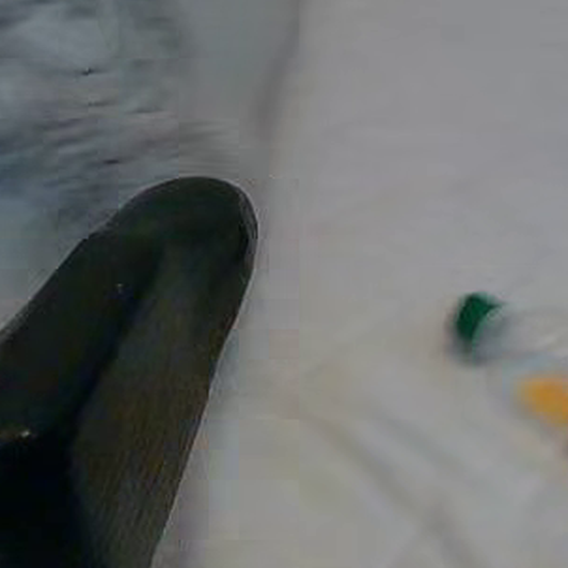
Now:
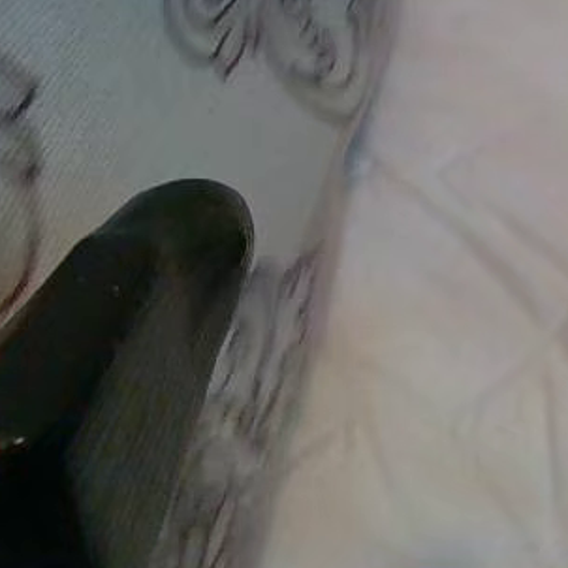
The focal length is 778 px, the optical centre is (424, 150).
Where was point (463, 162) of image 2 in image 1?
[319, 377]
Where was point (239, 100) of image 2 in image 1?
hidden
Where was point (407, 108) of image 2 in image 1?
[263, 332]
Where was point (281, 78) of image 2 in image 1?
hidden
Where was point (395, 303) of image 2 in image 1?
[262, 530]
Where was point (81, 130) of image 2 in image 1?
out of view
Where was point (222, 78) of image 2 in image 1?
hidden
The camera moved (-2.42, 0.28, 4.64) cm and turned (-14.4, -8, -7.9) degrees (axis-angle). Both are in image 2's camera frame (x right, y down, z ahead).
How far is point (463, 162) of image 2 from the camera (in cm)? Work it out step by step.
In image 1: (319, 377)
Lens distortion: small
With the camera's turn undone = (319, 377) rotated by (14.4, 8, 7.9) degrees = (415, 166)
Parallax in x = 415 - 463 = -48 px
Pixels from centre = 415 - 424 = -9 px
Depth = (focal length × move right - pixels from centre × move ahead) / parallax = (778 × (-2.42) - (-9) × 4.64) / (-48) = (-1882.76 - (-41.76)) / (-48) = -1841 / (-48) = 38.4 cm
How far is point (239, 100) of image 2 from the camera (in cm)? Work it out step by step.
In image 1: hidden, so can't triangulate
Depth by eye ≈ 16.9 cm
